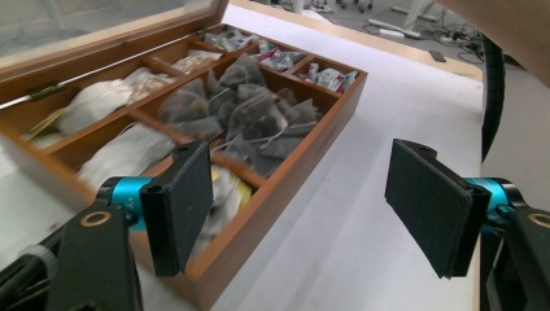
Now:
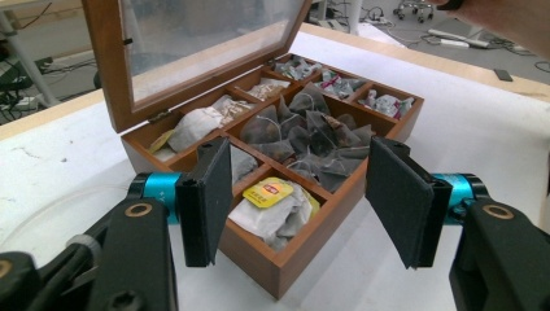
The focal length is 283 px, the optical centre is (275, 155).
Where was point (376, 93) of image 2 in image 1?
[318, 67]
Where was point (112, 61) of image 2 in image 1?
out of view
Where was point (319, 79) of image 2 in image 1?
[255, 51]
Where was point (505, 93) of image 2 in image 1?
[441, 73]
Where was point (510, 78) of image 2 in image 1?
[444, 59]
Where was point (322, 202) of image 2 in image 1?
[254, 190]
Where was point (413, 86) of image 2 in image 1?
[355, 62]
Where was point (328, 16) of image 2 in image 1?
[273, 2]
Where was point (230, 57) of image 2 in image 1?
[143, 20]
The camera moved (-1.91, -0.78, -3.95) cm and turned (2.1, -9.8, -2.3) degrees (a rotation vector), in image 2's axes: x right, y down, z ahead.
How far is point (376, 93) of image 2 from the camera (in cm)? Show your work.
Same point in image 1: (318, 67)
Lens distortion: small
With the camera's turn undone = (318, 67) rotated by (-2.1, 9.8, 2.3) degrees = (372, 78)
Parallax in y = 78 - 93 = -15 px
Pixels from centre = 78 - 155 = -77 px
Depth = (focal length * move down - pixels from centre * move ahead) / parallax = (283 * (-0.78) - (-77) * (-3.95)) / (-15) = (-220.74 - 304.15) / (-15) = -524.89 / (-15) = 35.0 cm
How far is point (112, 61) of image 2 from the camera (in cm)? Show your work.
Same point in image 1: out of view, so can't triangulate
Depth ≈ 20.0 cm
